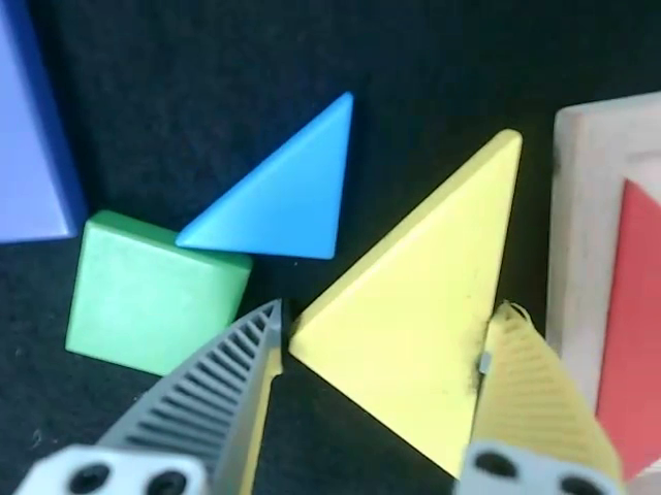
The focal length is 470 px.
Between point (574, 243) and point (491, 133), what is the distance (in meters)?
0.029

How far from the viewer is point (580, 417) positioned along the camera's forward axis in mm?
85

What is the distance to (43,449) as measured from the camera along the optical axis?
0.131 meters

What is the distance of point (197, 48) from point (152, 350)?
0.211 ft

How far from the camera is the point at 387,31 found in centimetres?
8.6

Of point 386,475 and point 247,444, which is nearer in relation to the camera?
point 247,444

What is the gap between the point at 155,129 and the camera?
93 millimetres

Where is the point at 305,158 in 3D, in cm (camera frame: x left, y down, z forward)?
(0.3, -1.6, 8.9)

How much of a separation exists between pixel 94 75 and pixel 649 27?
0.338 feet

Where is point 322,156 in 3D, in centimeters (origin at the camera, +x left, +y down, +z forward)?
(-0.1, -1.6, 8.8)

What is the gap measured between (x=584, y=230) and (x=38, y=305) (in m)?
0.122

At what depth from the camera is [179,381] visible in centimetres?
9.1

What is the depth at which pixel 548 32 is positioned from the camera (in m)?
0.085

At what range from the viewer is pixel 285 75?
8.9 cm

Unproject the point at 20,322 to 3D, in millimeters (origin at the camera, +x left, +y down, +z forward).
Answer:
(72, 19, 113)

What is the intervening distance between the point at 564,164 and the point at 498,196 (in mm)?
14

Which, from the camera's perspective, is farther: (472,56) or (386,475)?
(386,475)

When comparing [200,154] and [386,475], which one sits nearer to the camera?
[200,154]

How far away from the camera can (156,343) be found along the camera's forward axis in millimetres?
104

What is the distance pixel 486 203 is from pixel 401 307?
0.029m

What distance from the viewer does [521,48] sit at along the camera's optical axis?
0.087 meters
